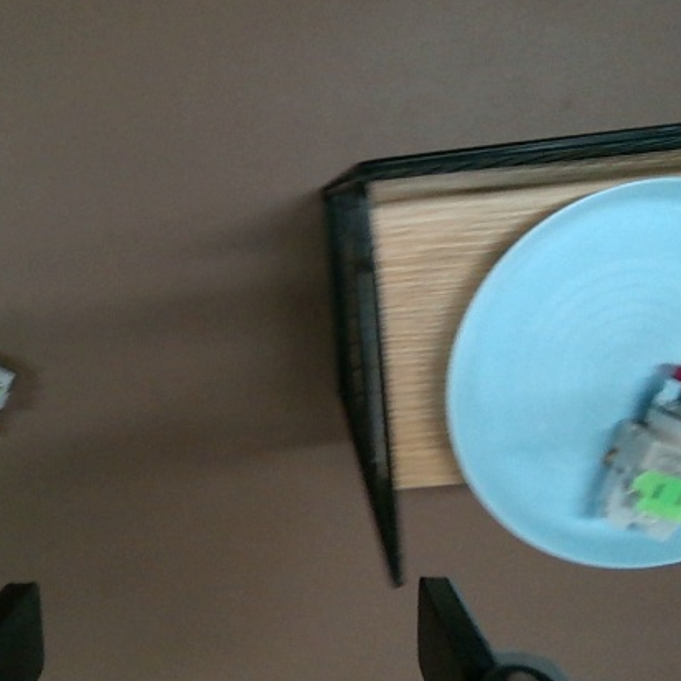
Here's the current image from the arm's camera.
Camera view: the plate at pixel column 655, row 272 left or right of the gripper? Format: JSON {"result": "right"}
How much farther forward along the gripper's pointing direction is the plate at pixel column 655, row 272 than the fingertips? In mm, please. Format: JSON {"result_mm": 135}
